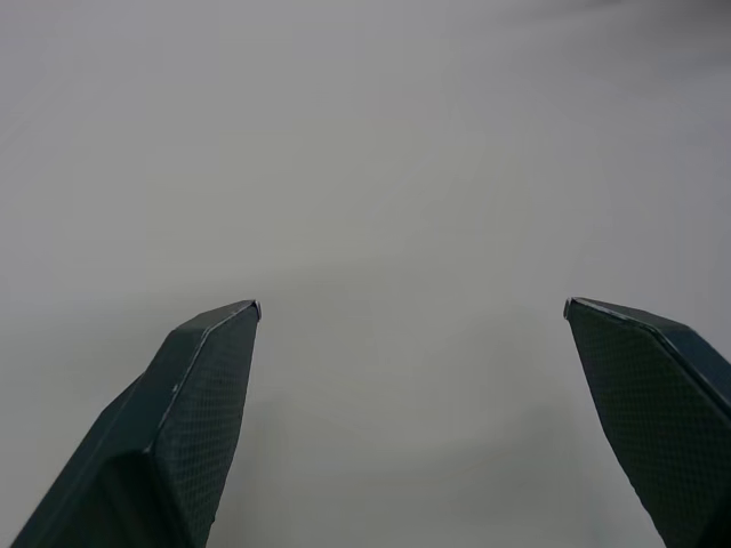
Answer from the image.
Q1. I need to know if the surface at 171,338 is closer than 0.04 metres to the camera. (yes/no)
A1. no

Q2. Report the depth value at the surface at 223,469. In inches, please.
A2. 3.0 inches

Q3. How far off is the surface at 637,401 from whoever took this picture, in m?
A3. 0.074 metres

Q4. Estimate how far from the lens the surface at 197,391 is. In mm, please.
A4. 66 millimetres

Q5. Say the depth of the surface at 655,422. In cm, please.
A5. 7.0 centimetres

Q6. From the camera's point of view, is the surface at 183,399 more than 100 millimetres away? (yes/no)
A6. no

